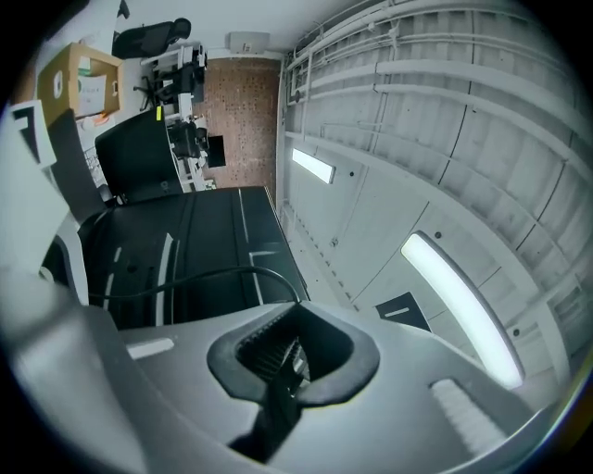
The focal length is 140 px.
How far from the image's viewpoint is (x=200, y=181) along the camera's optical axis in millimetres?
2495

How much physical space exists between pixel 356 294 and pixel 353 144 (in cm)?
199.0

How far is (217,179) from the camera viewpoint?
283.8 cm

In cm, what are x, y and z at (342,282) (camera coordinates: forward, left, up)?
(214.6, -70.1, -79.4)

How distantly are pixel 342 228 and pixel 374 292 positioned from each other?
95.2 centimetres

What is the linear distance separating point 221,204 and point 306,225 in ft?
8.962

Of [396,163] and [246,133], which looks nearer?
[396,163]

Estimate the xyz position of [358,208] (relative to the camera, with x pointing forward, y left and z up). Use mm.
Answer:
(1587, -706, 306)

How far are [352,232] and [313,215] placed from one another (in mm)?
1050

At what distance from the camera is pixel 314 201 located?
2508mm

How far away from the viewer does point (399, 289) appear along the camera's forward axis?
3.919ft

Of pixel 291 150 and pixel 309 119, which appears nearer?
pixel 309 119

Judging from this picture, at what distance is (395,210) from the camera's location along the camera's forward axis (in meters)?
1.149

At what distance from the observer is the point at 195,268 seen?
0.775 feet

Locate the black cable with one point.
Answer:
(235, 269)

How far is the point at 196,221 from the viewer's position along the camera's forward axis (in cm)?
31.0

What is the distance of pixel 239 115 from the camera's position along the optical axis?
87.01 inches

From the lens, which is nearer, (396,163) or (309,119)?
(396,163)
